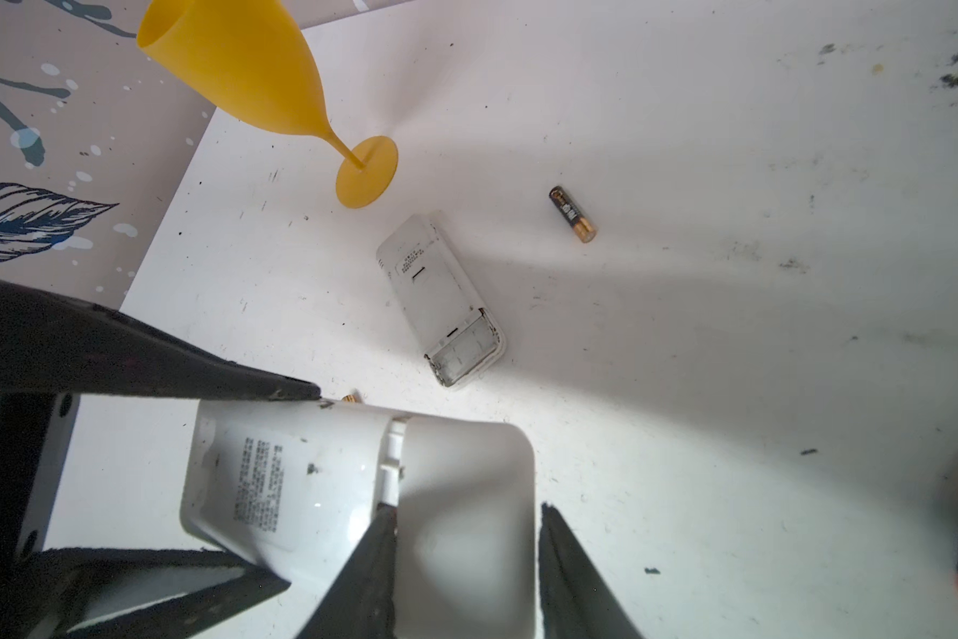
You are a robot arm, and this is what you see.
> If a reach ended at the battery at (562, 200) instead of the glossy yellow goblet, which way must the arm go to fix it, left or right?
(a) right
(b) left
(b) left
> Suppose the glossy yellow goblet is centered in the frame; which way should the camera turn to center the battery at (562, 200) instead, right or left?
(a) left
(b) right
(b) right
